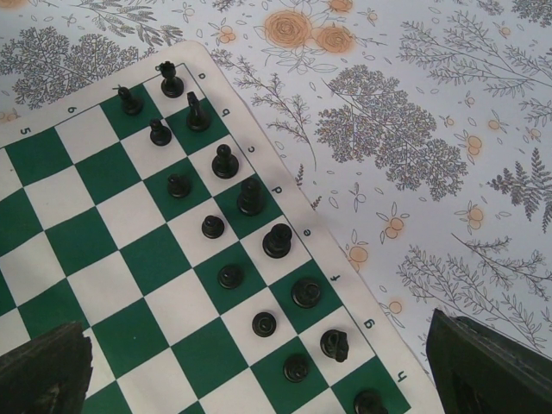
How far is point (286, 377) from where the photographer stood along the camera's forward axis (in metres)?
0.23

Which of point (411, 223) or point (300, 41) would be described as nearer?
point (411, 223)

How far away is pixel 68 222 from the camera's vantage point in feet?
0.82

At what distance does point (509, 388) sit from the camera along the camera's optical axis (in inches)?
2.82

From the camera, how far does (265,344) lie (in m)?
0.24

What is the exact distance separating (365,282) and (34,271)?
0.736ft

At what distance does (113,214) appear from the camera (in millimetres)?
255

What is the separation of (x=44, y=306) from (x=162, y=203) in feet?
0.33

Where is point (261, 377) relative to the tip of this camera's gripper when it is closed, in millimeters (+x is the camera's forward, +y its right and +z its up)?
(138, -7, -73)

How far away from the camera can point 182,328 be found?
0.24m

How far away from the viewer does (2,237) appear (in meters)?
0.24

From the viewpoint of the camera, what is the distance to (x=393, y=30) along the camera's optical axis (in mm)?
323

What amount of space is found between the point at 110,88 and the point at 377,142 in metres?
0.21

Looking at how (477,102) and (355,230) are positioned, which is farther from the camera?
(477,102)

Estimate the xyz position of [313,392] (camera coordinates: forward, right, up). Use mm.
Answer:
(233, 23, -117)

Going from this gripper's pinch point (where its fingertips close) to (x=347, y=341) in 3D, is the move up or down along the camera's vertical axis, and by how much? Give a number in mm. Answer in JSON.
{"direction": "down", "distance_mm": 50}

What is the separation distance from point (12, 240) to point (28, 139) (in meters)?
0.08

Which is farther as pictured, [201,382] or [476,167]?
[476,167]

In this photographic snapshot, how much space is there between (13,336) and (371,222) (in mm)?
252

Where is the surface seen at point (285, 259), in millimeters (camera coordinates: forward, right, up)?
(256, 6, -36)

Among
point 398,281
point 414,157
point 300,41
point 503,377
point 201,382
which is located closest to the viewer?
point 503,377

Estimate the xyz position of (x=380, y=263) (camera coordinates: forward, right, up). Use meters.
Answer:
(0.262, 0.073, -0.040)

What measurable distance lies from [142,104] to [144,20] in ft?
0.27

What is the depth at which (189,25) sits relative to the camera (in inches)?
12.17

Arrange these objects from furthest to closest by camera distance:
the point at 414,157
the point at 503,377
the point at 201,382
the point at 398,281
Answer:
the point at 414,157 → the point at 398,281 → the point at 201,382 → the point at 503,377

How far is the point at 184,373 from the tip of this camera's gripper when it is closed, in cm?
16.2

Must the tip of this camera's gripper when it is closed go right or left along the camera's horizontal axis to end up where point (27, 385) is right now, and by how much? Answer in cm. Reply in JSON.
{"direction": "left", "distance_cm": 4.7}
